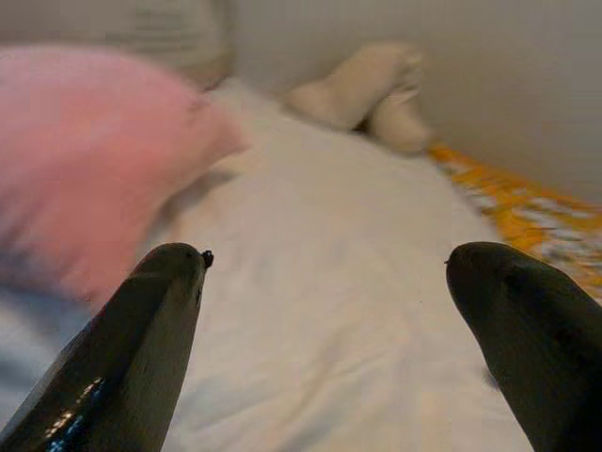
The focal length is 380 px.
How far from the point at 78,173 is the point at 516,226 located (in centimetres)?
91.2

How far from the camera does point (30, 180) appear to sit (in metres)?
0.240

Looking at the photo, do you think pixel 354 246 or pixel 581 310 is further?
pixel 354 246

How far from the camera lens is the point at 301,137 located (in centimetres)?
92.7

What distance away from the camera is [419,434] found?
12.44 inches

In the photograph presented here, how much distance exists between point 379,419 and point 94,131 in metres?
0.317

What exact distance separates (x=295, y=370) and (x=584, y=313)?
28.1cm

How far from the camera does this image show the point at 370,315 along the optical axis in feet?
1.355

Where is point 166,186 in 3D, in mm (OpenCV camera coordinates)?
(-115, -30, 331)

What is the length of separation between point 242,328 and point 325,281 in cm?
13.4

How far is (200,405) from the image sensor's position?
27.7 cm

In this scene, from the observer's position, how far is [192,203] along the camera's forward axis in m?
0.481

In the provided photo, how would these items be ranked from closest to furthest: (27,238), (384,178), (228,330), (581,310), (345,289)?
1. (581,310)
2. (27,238)
3. (228,330)
4. (345,289)
5. (384,178)

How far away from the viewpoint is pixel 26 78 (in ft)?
0.966

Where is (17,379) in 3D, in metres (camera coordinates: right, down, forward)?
(-0.187, 0.105, 0.255)

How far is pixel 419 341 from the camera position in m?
0.406

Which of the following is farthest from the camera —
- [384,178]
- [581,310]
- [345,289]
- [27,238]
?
[384,178]

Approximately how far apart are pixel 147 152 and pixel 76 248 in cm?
10.0

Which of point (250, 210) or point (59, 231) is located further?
point (250, 210)

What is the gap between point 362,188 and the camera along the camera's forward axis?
79.3 centimetres

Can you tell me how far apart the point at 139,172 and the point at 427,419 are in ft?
1.034

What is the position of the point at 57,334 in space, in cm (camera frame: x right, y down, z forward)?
(-17.2, 8.0, 27.1)

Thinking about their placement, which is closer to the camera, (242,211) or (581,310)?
(581,310)
